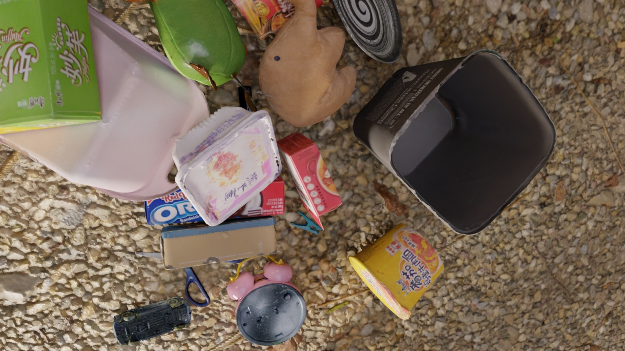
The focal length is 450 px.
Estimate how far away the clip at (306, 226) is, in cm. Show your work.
Edges: (290, 222), (322, 229)
Actual size ≈ 5.5 cm
Size in pixels = sqrt((322 - 290)^2 + (229 - 222)^2) = 33 px
Depth = focal length * actual size / size in pixels = 450 * 5.5 / 33 = 75.0 cm
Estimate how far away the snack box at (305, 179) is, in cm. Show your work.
Edges: (284, 137), (323, 227)
Actual size ≈ 15.0 cm
Size in pixels = sqrt((323 - 284)^2 + (227 - 137)^2) = 98 px
Depth = focal length * actual size / size in pixels = 450 * 15.0 / 98 = 68.9 cm
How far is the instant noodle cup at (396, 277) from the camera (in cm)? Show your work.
Edges: (351, 256), (407, 319)
Actual size ≈ 14.4 cm
Size in pixels = sqrt((407 - 351)^2 + (319 - 256)^2) = 84 px
Depth = focal length * actual size / size in pixels = 450 * 14.4 / 84 = 77.1 cm
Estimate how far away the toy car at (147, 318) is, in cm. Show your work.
Edges: (113, 331), (190, 309)
Actual size ≈ 13.0 cm
Size in pixels = sqrt((190 - 113)^2 + (331 - 309)^2) = 80 px
Depth = focal length * actual size / size in pixels = 450 * 13.0 / 80 = 73.1 cm
